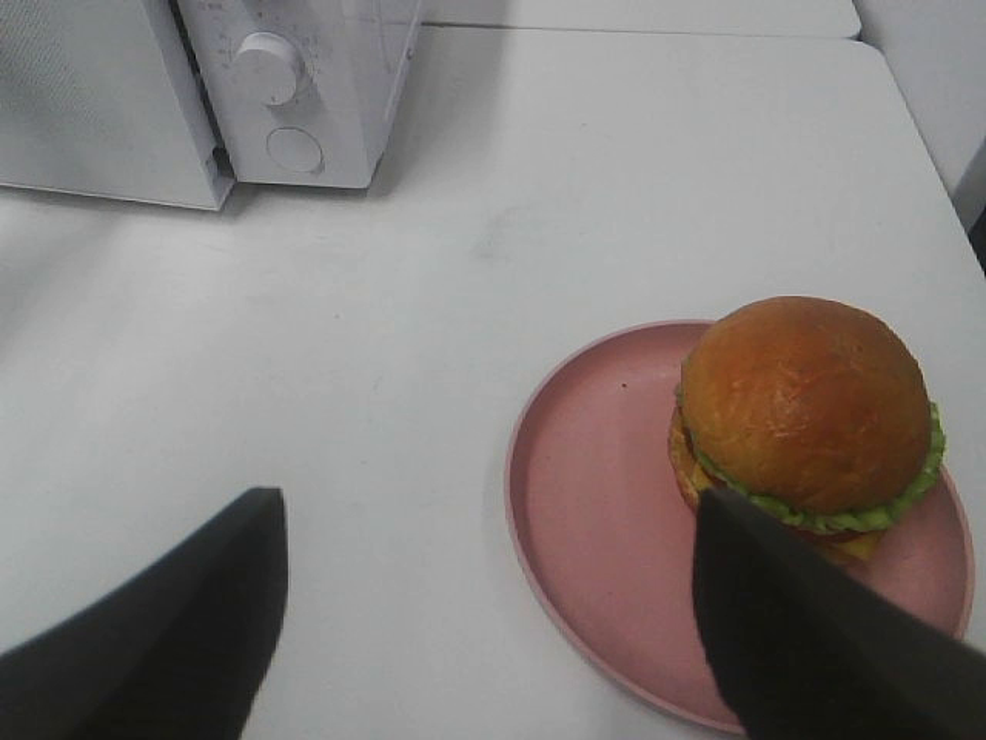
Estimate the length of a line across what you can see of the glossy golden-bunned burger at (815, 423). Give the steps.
Physical size: about 10.9 cm
Edges: (681, 371), (939, 471)
Apparent size = sqrt((939 - 681)^2 + (471 - 371)^2) = 277 px
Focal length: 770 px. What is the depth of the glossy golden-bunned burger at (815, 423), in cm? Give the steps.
Distance from the camera = focal length * physical size / apparent size = 770 * 10.9 / 277 = 30.3 cm
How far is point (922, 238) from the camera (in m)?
0.51
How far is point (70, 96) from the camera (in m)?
0.48
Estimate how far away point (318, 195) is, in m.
0.54
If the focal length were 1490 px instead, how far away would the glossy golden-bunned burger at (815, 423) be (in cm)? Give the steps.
Distance from the camera = focal length * physical size / apparent size = 1490 * 10.9 / 277 = 58.6 cm
